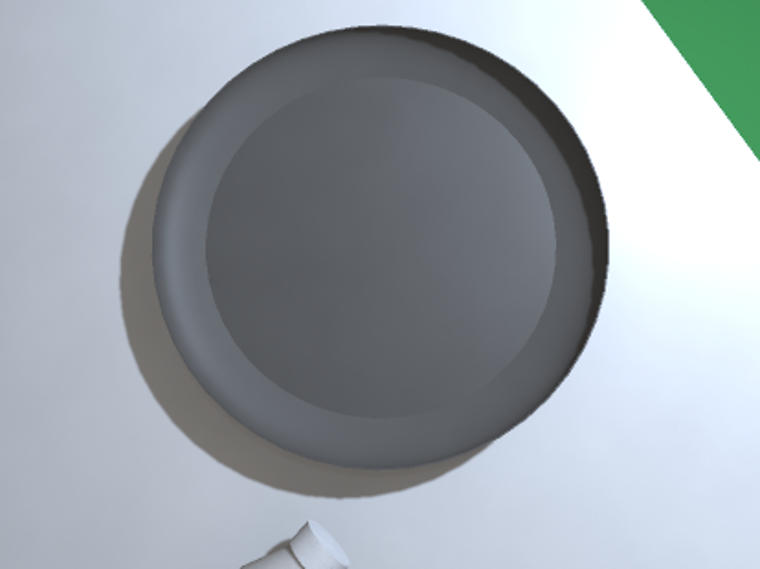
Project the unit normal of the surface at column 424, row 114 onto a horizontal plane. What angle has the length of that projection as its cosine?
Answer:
90 deg
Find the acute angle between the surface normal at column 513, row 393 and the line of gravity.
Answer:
27 deg
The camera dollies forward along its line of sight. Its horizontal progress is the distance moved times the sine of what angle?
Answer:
9 deg
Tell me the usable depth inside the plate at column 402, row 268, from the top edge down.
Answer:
0.7 inches
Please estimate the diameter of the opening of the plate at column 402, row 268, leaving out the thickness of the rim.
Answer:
10.0 inches
